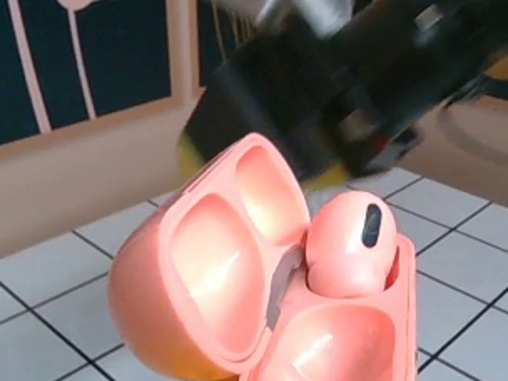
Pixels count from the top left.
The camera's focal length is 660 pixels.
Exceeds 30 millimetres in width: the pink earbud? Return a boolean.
false

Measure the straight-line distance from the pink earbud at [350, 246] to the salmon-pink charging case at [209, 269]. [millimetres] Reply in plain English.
Roughly 26 millimetres in a straight line.

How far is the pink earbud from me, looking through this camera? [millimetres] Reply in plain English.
The pink earbud sits about 106 millimetres away.

